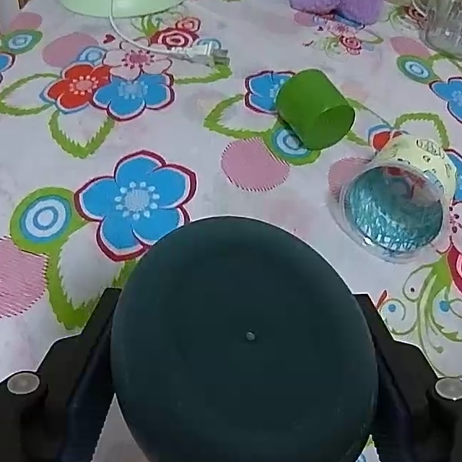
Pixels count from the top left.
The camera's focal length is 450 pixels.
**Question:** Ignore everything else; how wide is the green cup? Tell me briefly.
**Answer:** Probably around 6.5 centimetres.

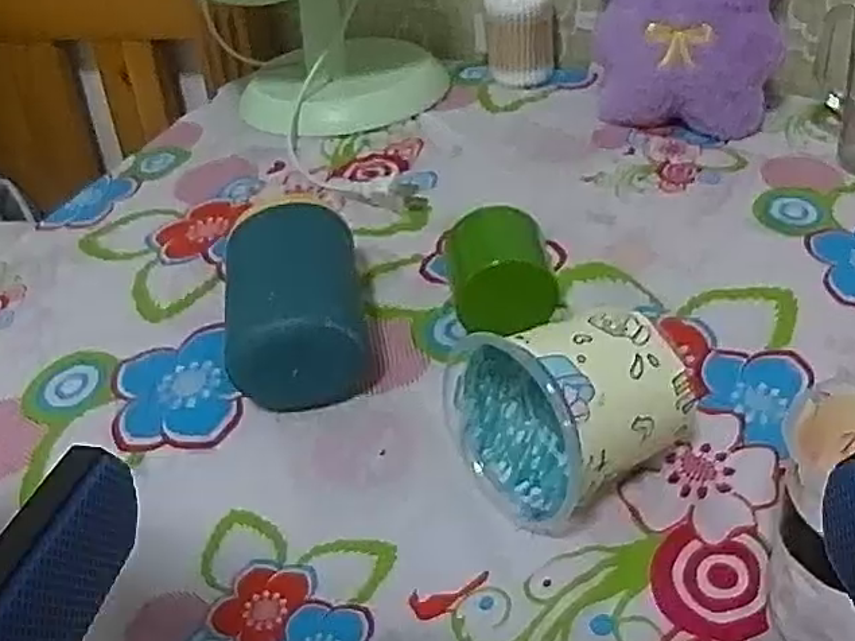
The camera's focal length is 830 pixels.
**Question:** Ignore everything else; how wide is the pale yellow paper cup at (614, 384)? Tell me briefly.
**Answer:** Probably around 6.4 centimetres.

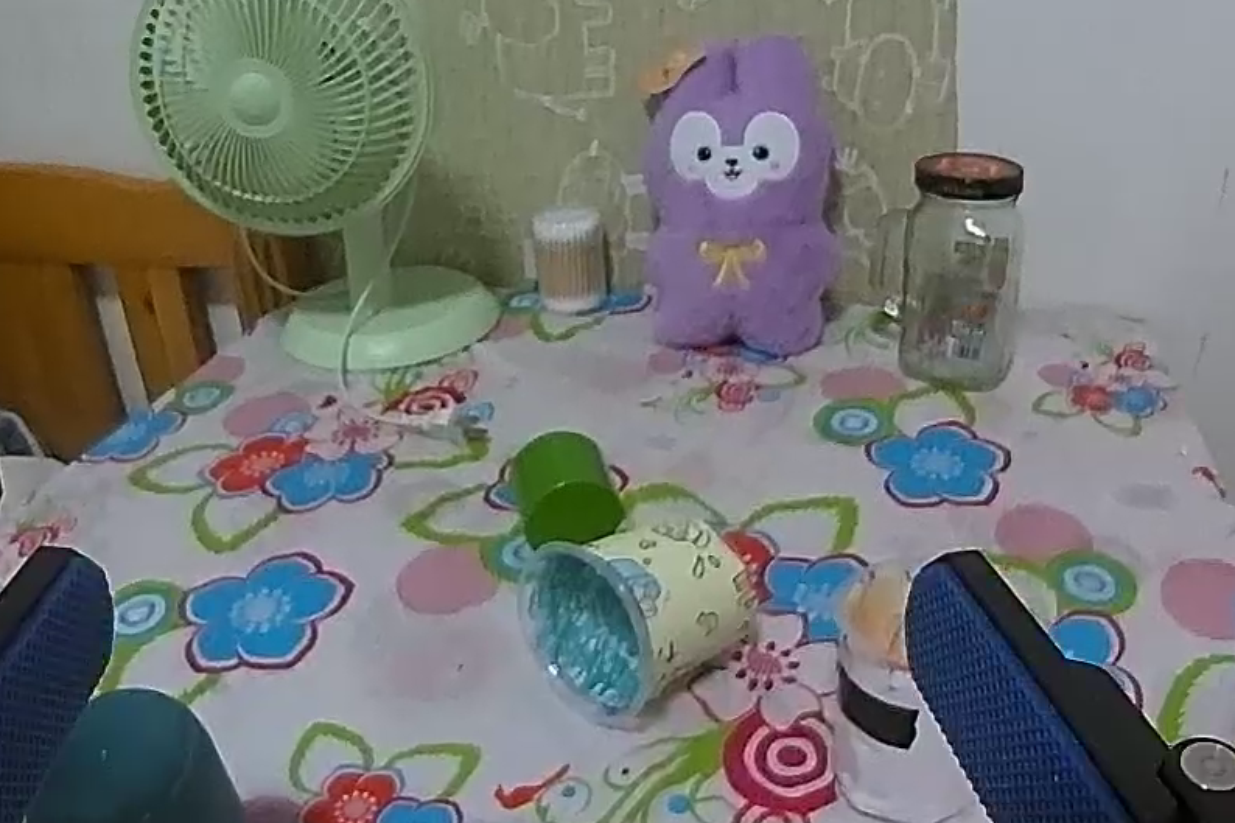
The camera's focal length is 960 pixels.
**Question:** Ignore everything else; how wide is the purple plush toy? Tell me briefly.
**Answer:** Probably around 12.3 centimetres.

